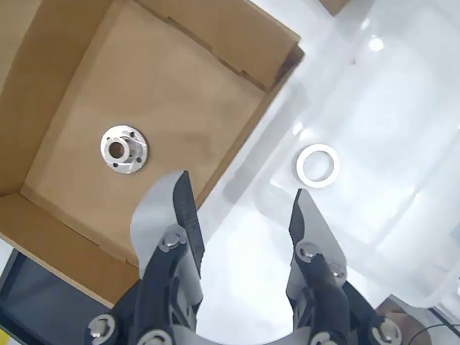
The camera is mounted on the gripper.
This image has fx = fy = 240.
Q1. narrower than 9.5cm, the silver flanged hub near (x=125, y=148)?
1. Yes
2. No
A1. 1

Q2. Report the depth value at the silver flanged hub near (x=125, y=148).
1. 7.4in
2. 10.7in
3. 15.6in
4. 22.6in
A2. 2

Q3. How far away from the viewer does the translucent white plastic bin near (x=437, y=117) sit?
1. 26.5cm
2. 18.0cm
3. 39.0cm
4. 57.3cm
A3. 1

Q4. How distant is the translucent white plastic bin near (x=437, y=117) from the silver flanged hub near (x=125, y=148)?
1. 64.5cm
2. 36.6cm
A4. 2

